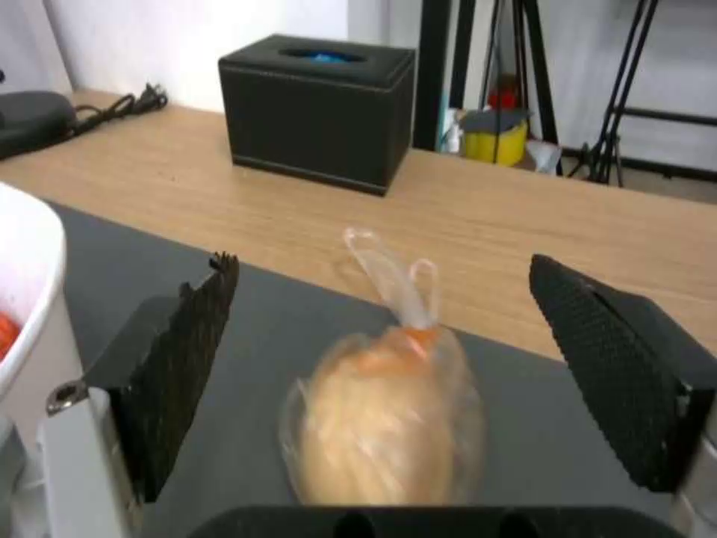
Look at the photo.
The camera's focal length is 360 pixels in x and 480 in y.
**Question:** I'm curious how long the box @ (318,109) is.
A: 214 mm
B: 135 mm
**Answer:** A

